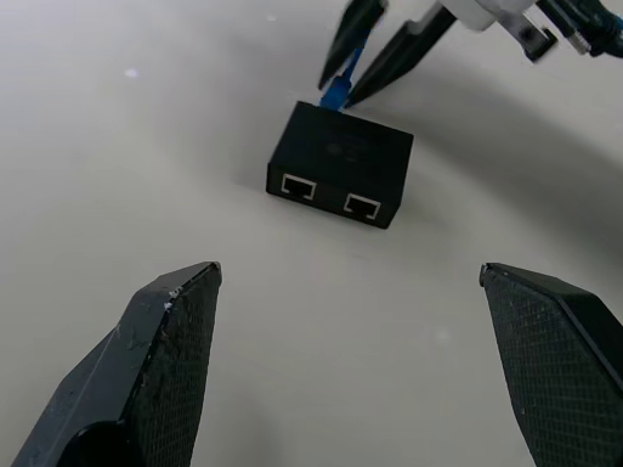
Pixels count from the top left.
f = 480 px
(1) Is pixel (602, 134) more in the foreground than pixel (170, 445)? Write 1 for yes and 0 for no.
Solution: 0
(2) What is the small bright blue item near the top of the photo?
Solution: A cable plug
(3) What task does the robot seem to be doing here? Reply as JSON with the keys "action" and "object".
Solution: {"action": "plugging in or unplugging", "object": "blue cable"}
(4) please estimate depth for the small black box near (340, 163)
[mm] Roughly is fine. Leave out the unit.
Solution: 199
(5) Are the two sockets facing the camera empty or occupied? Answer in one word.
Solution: Empty
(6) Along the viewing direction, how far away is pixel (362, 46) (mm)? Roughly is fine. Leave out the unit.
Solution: 239
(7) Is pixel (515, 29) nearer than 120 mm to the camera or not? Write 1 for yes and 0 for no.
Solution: 0
